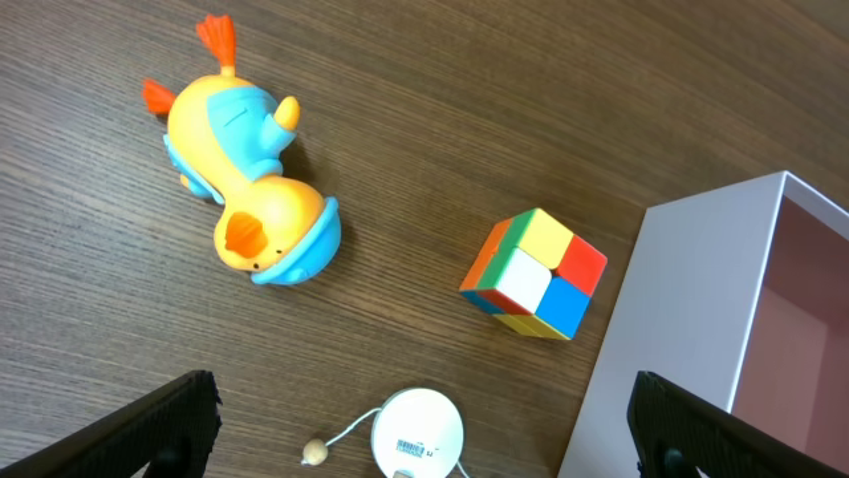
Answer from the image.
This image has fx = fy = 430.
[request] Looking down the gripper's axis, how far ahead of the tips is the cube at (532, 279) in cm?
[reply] 11.4 cm
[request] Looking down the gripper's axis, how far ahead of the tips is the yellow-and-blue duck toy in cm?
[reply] 11.6 cm
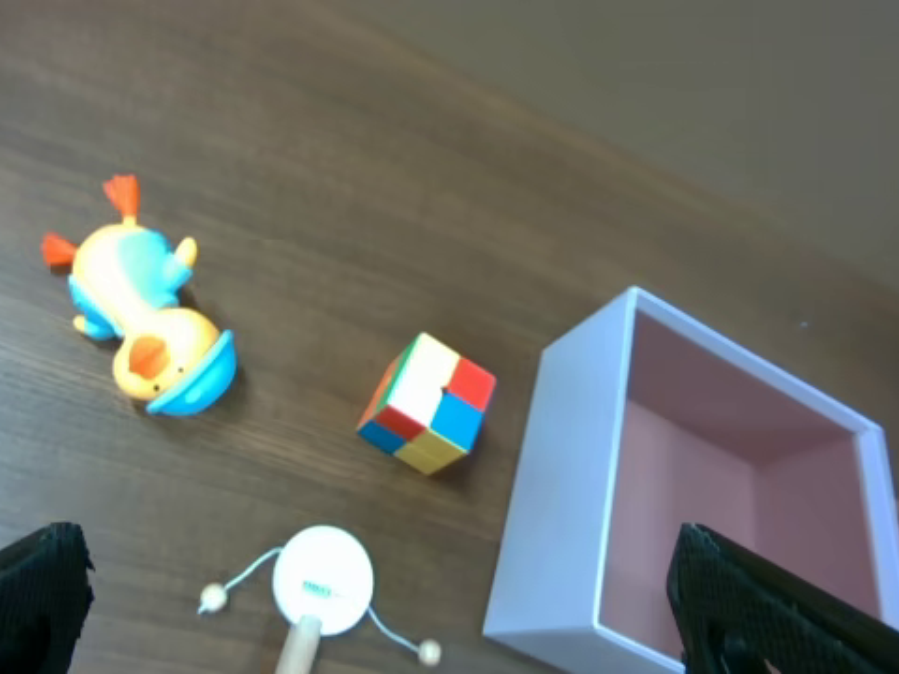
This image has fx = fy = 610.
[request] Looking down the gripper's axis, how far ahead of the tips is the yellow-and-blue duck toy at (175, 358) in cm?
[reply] 17.6 cm
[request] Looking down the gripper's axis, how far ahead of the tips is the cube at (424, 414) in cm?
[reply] 19.2 cm
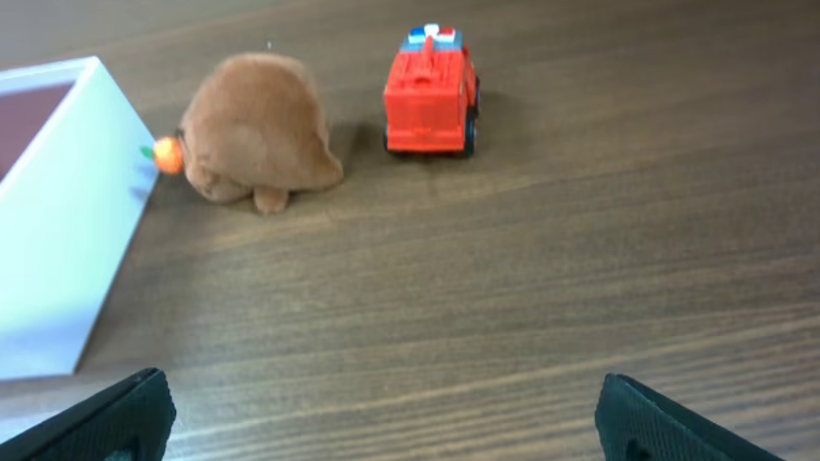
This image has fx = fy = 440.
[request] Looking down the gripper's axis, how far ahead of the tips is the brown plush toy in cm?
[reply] 19.8 cm
